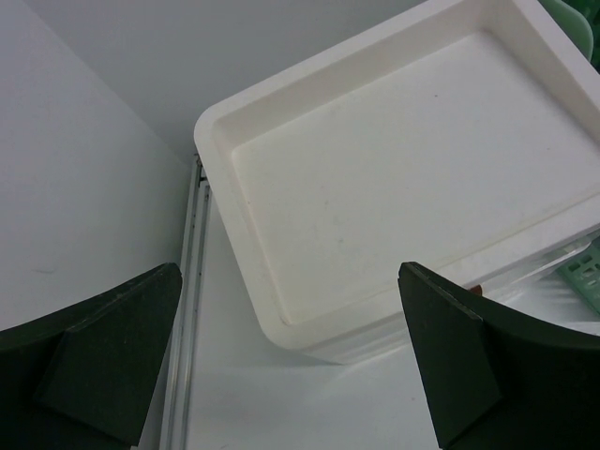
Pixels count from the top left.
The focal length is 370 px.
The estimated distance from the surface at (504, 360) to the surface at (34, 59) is 22.1 in.
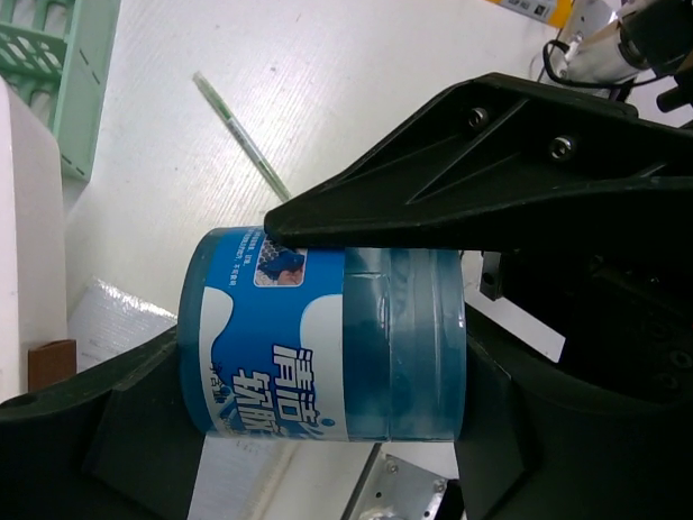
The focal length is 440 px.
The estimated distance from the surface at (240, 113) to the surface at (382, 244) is 14.2 in.
